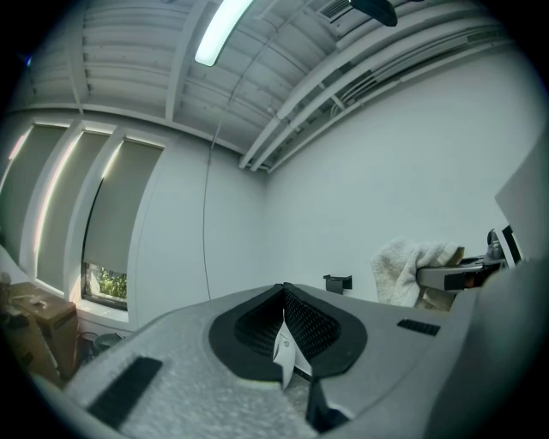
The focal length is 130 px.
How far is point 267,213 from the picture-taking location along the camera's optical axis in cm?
178.0

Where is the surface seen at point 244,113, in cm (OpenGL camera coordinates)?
(-41.2, 129.9, -128.4)

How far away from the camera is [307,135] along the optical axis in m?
1.419

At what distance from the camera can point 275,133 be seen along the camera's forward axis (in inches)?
59.17

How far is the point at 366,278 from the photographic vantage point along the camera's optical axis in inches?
27.30

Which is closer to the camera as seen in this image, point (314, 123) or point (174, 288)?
point (174, 288)

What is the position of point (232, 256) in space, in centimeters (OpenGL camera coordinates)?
(-53.7, -43.5, -143.3)

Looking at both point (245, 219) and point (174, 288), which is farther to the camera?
point (245, 219)

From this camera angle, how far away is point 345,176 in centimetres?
94.8

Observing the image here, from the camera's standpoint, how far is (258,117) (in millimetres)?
1341

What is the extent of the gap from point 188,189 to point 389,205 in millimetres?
1879

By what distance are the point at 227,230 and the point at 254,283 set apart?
2.411ft

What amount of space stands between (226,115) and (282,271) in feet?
6.457

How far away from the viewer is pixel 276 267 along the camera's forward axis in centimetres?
140.8

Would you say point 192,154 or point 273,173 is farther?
point 273,173

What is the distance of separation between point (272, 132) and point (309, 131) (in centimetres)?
48.1

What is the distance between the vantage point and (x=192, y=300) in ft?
3.502
